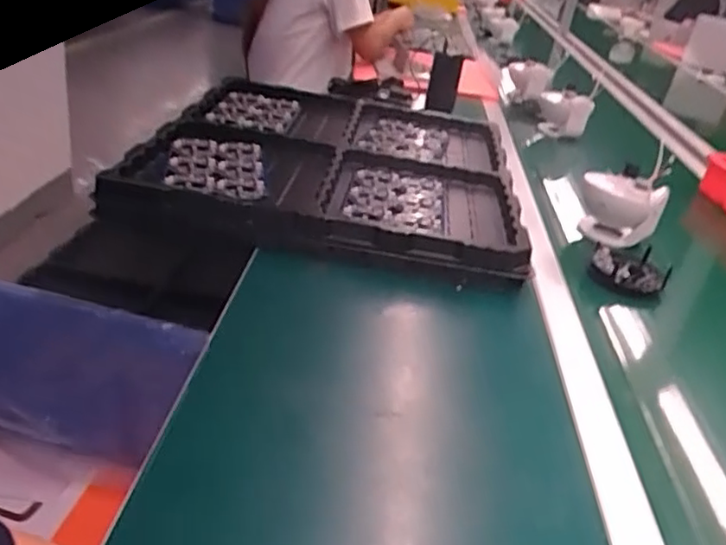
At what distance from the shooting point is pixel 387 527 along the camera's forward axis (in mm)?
455

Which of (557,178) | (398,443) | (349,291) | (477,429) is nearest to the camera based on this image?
(398,443)

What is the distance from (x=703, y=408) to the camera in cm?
123.9

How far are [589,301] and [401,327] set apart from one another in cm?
34.2

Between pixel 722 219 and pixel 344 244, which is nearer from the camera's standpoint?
pixel 344 244

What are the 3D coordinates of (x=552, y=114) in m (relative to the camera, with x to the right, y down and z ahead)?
(0.466, -0.388, 1.580)

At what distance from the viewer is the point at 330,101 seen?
48.23 inches

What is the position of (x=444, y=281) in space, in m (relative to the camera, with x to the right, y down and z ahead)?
(0.097, 0.011, 0.764)

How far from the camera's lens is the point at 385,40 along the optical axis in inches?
75.54

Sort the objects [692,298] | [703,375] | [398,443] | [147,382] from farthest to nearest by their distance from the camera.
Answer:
1. [692,298]
2. [703,375]
3. [147,382]
4. [398,443]

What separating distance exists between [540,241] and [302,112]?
521 millimetres

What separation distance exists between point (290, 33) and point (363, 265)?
3.516ft

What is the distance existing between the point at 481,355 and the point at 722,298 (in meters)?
0.84

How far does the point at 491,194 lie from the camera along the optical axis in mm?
998

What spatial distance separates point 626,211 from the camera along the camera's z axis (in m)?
0.96

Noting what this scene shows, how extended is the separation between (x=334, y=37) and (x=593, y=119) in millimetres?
660

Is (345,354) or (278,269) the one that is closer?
(345,354)

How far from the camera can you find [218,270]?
4.256 feet

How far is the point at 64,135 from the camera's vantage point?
217.6 cm

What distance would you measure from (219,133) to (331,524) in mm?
677

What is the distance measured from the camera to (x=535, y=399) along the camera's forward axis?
0.60 m

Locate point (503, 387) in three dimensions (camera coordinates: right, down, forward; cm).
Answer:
(13.6, 11.1, 62.2)

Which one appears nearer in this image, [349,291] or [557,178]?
[349,291]
